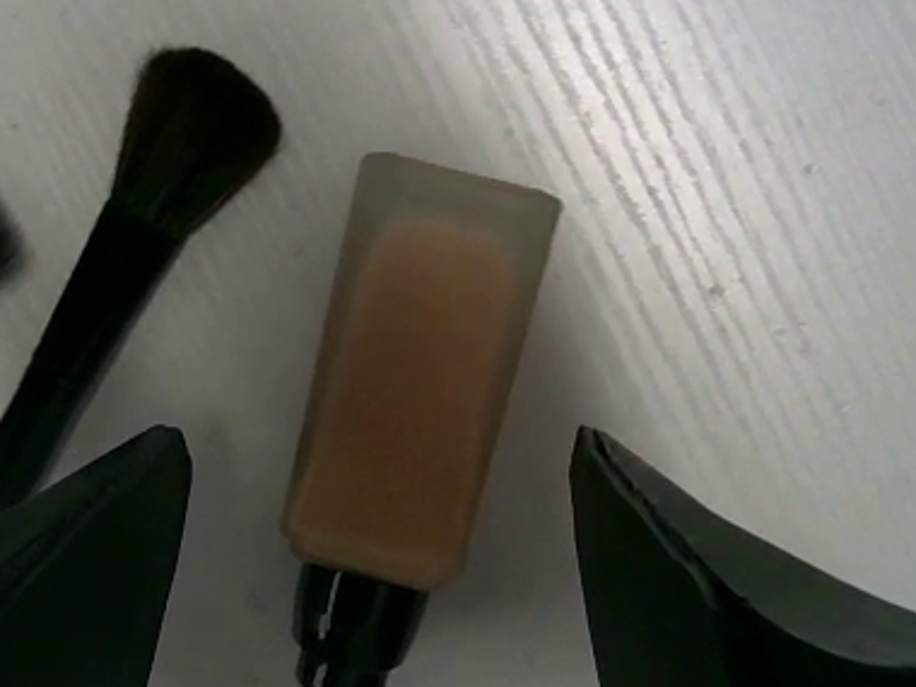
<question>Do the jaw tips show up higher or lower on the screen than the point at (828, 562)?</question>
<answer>The jaw tips are higher in the picture.</answer>
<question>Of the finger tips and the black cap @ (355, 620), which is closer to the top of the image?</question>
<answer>The finger tips are closer to the top edge than the black cap @ (355, 620).</answer>
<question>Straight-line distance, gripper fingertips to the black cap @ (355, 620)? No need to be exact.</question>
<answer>4 centimetres, roughly.</answer>
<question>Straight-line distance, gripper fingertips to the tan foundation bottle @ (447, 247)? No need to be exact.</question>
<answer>3 centimetres, roughly.</answer>
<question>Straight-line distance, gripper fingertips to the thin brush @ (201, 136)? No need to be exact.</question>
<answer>6 centimetres, roughly.</answer>
